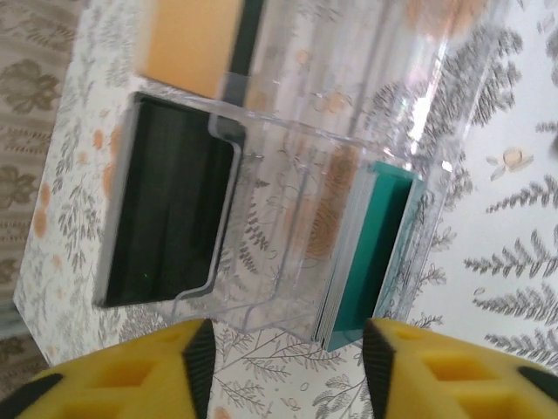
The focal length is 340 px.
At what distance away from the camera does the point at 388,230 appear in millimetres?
162

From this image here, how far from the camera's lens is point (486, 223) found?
0.553 ft

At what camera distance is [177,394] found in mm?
68

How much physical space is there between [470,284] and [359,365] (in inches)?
3.21

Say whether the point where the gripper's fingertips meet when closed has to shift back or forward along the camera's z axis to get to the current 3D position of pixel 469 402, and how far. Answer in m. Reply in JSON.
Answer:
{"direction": "back", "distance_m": 0.036}

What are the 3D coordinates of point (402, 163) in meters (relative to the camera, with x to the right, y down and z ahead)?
(0.067, -0.026, 0.189)

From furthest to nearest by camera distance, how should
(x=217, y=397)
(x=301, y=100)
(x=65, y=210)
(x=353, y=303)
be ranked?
(x=65, y=210) → (x=217, y=397) → (x=301, y=100) → (x=353, y=303)

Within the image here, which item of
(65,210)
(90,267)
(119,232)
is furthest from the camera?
(65,210)

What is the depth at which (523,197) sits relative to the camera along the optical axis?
16.0 cm

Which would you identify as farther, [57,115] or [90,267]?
[57,115]

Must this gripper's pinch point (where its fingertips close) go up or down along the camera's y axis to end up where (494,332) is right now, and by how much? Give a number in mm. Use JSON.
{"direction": "down", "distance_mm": 26}

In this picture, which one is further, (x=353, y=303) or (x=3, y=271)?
(x=3, y=271)

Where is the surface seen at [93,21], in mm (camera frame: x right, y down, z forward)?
(-211, -211, 376)

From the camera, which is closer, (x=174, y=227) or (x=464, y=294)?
(x=174, y=227)

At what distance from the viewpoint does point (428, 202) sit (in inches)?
7.22

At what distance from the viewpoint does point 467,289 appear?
0.173 metres

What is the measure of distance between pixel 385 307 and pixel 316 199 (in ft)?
0.254

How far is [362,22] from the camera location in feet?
0.667

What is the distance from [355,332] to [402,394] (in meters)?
0.110

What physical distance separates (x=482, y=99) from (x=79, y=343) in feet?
1.494

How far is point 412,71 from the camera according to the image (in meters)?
0.188

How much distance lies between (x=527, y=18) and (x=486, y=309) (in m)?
0.141

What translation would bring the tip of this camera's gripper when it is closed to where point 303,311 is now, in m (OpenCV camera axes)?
(0.013, 0.033, 0.133)

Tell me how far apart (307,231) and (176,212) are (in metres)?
0.100

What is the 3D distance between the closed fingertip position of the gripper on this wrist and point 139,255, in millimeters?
81

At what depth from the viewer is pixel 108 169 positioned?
1.173 feet

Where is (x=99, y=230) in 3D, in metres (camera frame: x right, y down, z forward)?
(-0.198, 0.022, 0.367)
